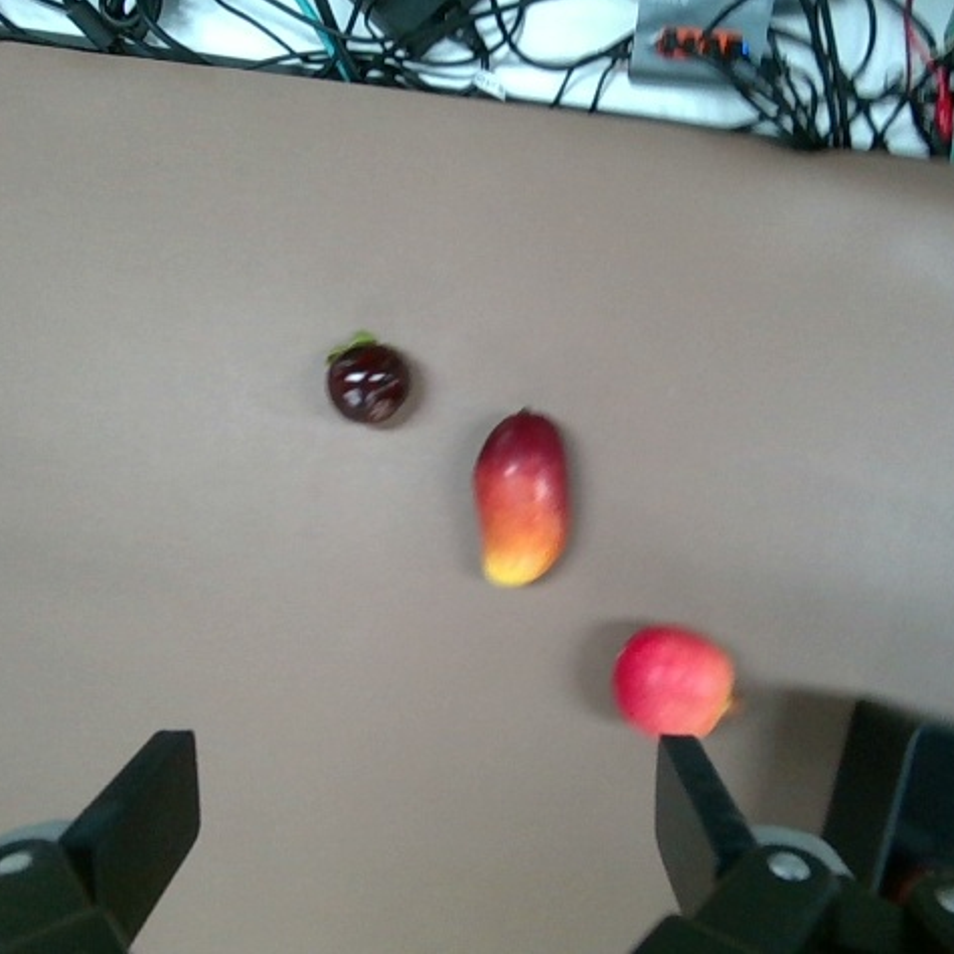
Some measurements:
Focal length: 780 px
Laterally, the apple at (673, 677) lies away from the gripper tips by 13.8 cm to the right.
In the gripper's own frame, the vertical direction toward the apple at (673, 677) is down.
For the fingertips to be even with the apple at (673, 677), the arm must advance 33.3 cm.
